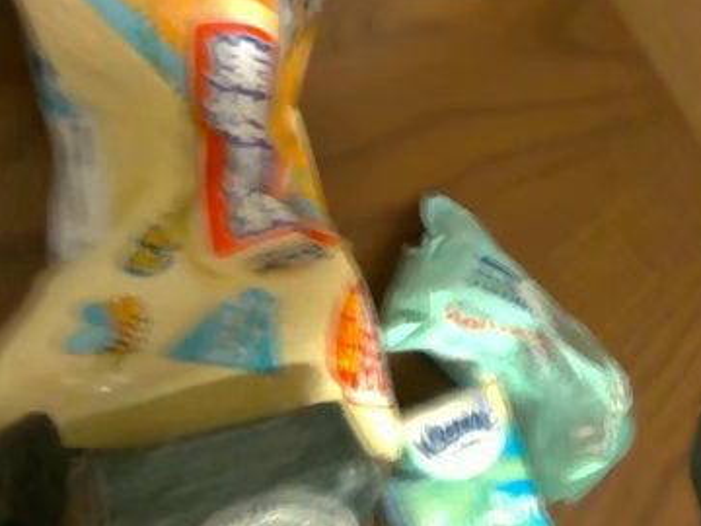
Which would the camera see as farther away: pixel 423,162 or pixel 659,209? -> pixel 659,209
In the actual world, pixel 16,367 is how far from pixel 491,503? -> 15.2 cm
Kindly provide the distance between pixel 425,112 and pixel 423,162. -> 2.8 cm
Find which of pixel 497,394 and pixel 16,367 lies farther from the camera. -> pixel 497,394
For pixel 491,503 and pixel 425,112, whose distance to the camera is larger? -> pixel 425,112
